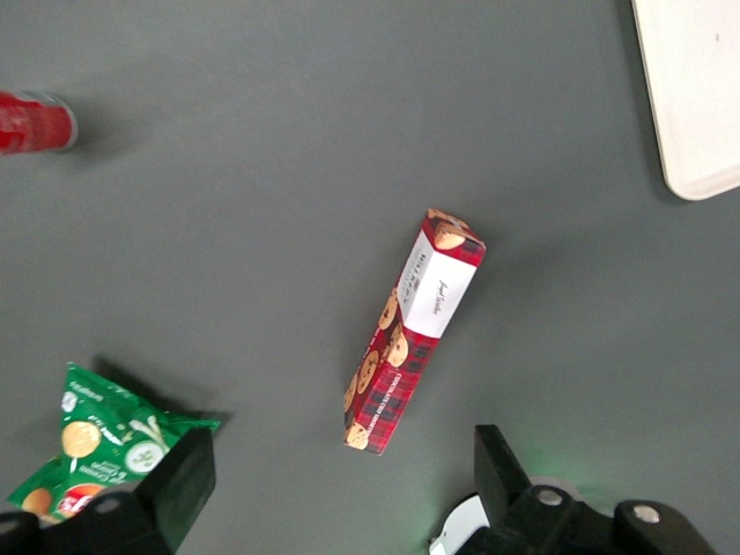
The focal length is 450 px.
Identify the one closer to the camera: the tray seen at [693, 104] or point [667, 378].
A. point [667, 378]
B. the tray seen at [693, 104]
B

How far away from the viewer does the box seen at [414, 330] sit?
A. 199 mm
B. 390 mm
B

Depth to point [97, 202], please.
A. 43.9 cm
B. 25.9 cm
A

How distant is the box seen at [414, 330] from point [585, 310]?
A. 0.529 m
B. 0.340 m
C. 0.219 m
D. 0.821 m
C

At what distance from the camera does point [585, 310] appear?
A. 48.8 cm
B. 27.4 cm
A

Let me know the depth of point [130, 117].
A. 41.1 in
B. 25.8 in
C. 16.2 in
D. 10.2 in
C

